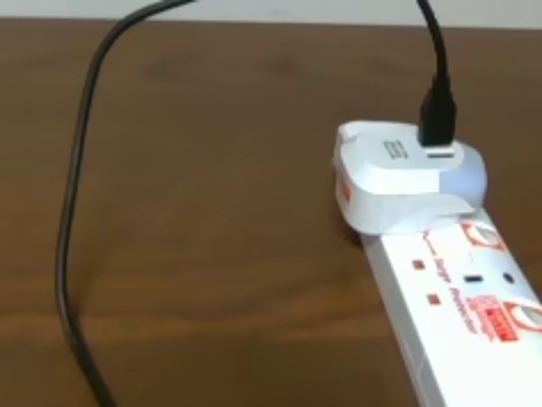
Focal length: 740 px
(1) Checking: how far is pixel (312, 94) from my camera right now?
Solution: 49.6 centimetres.
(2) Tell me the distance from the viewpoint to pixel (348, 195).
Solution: 35.5 centimetres.
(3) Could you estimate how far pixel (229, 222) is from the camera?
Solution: 38.3 centimetres.
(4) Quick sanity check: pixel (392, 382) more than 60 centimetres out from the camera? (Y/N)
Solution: N.
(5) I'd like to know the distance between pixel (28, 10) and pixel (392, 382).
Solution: 44.2 centimetres.
